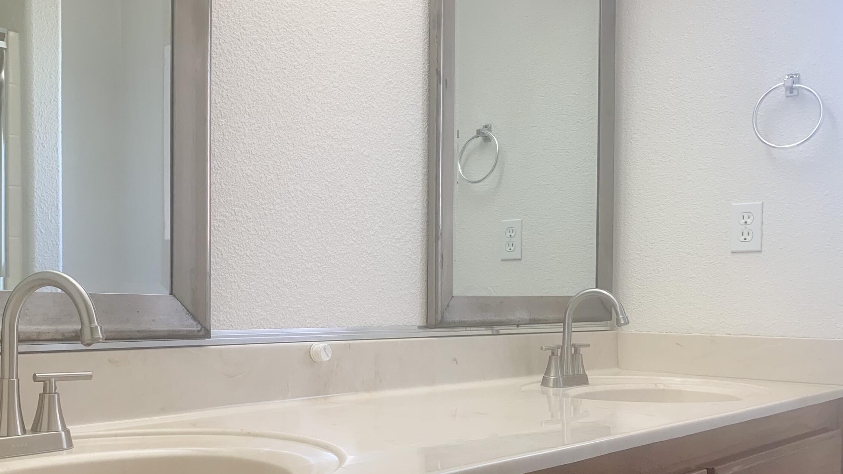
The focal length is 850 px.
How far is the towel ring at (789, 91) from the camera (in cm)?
191.7
